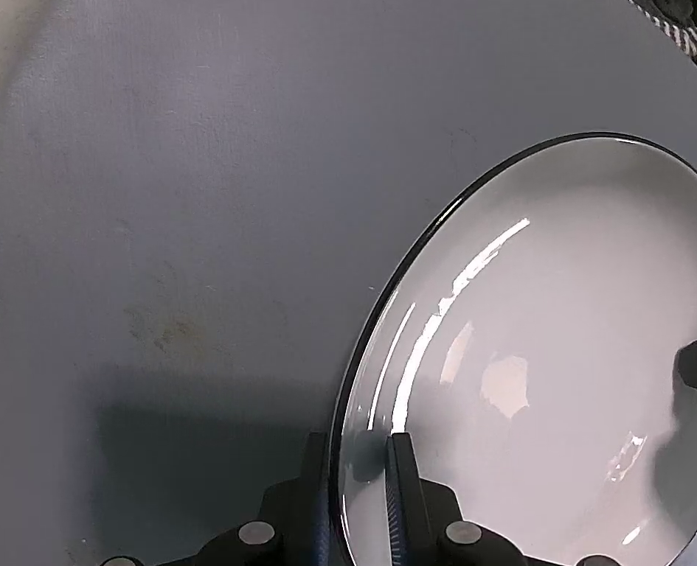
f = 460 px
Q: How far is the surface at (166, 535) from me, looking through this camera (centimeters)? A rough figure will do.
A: 11 cm
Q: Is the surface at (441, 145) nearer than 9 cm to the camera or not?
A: No
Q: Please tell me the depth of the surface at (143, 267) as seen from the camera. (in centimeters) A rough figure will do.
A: 11 cm
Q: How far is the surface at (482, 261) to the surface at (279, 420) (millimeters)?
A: 71 mm
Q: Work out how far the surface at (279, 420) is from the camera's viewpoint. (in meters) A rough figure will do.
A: 0.12 m
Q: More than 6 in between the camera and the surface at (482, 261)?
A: No
